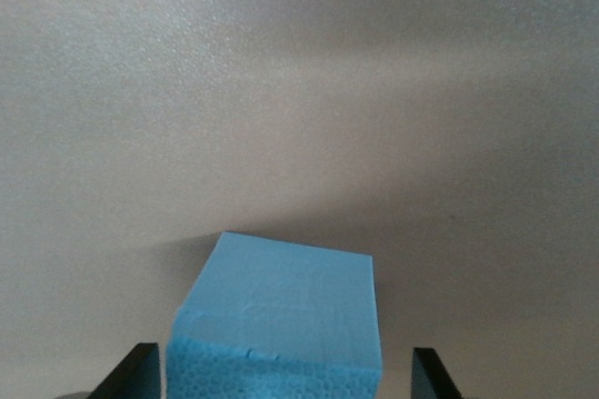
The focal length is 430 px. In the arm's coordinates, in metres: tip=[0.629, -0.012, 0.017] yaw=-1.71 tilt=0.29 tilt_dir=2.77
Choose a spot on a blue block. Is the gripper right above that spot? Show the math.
Blue block: pixel (277, 366)
Spot straight below the gripper: (290, 347)
Offset right in the picture ≈ 0.004 m
Offset up in the picture ≈ 0.042 m (as if seen from straight overhead; perspective puts the point's pixel below the landing spot)
Picture right, in the arm's axes = (cos(yaw), sin(yaw)) = (cos(-1.71), sin(-1.71)) = (-0.139, -0.990)
Picture up, in the arm's axes = (-sin(yaw), cos(yaw)) = (0.990, -0.139)
Move = offset right × picture right + offset up × picture up = 0.004 × (-0.139, -0.990) + 0.042 × (0.990, -0.139) = (0.041, -0.010) m
Target = tip + move = (0.629, -0.012) + (0.041, -0.010) = (0.670, -0.022) m
Distance to move = √(0.041² + (-0.010)²) = 0.042 m
Lined up (within 0.02 m)? 0.042 ≥ 0.02, so no
